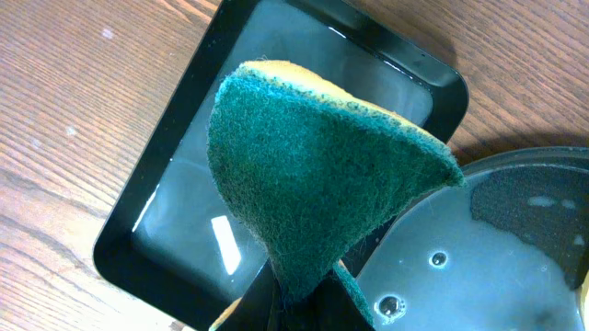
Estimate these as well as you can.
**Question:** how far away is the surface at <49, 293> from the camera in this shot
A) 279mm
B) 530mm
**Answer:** A)

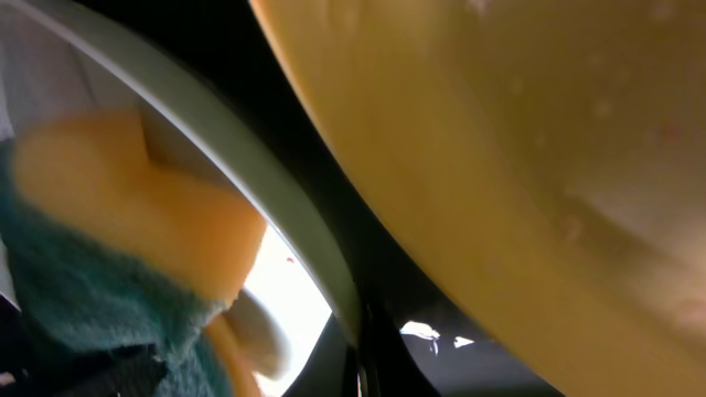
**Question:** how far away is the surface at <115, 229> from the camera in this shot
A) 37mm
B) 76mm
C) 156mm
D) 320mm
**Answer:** B)

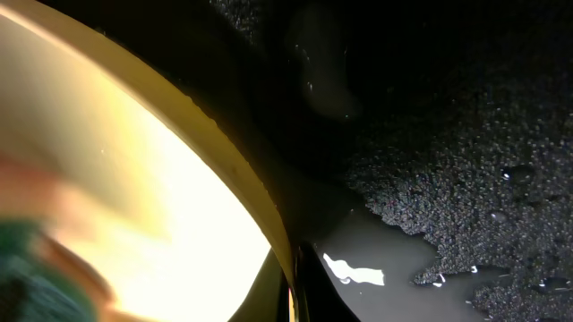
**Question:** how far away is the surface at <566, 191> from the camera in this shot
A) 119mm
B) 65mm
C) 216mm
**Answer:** B)

